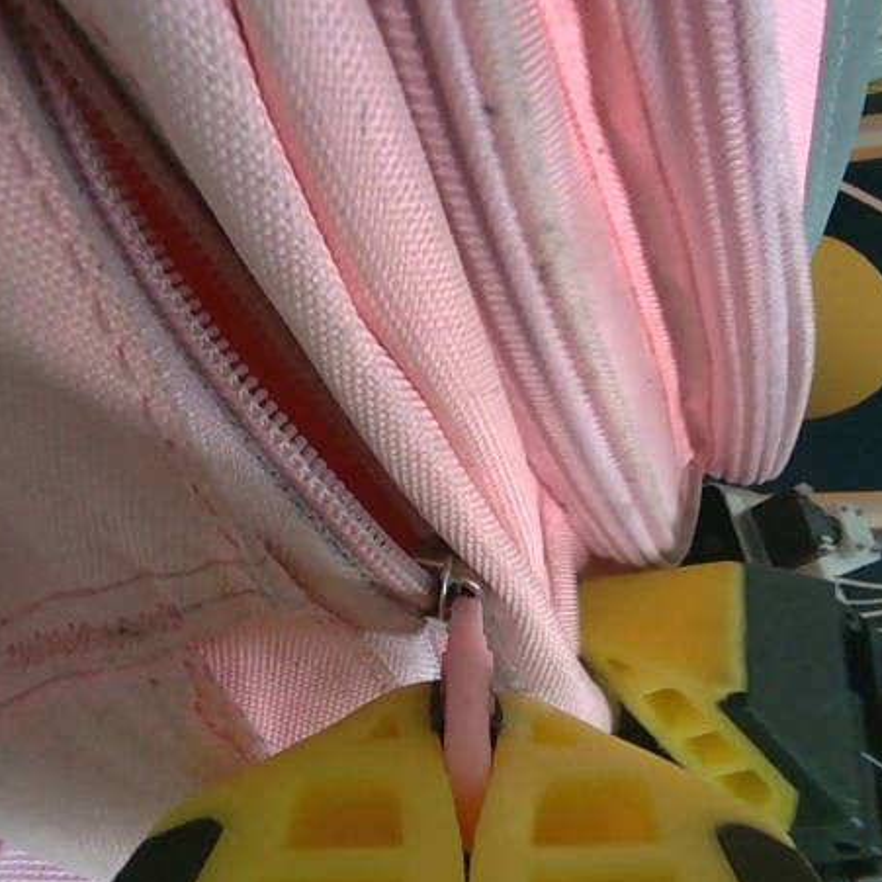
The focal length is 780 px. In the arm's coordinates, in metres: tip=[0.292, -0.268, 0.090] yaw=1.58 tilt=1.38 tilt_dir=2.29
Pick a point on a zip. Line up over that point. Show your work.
Zip: at (188, 268)
Where the gripper would land: (59, 724)
Error right in the picture ≈ -0.024 m, ignoring height (the point only appears right of the landing spot because of the viewpoint)
Error up in the picture ≈ 0.054 m
Picture right, in the arm's axes = (cos(yaw), sin(yaw)) = (cos(1.58), sin(1.58)) = (-0.009, 1.000)
Picture up, in the arm's axes = (-sin(yaw), cos(yaw)) = (-1.000, -0.009)
Move = error right × picture right + error up × picture up = -0.024 × (-0.009, 1.000) + 0.054 × (-1.000, -0.009) = (-0.054, -0.024) m
New position = tip + move = (0.292, -0.268) + (-0.054, -0.024) = (0.238, -0.292) m
Distance to move = √((-0.054)² + (-0.024)²) = 0.059 m
Already lined up (within 0.02 m)? 0.059 ≥ 0.02, so no
